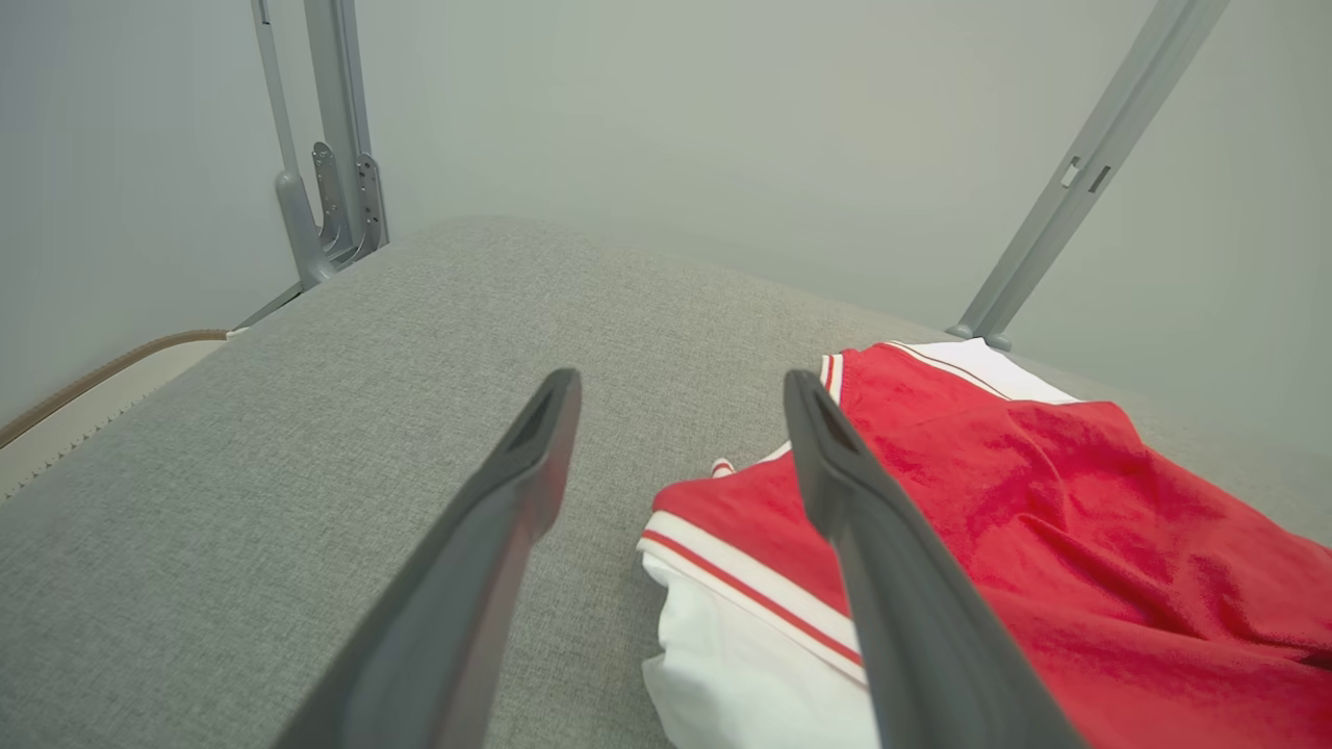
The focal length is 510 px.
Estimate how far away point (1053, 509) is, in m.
0.251
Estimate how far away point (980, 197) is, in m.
0.632
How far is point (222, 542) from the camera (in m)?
0.187
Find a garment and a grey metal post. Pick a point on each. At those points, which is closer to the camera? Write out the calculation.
Garment: pixel (1158, 596), depth ~ 22.3 cm
Grey metal post: pixel (992, 305), depth ~ 69.7 cm
Comparison: 22.3 < 69.7
Closer: garment
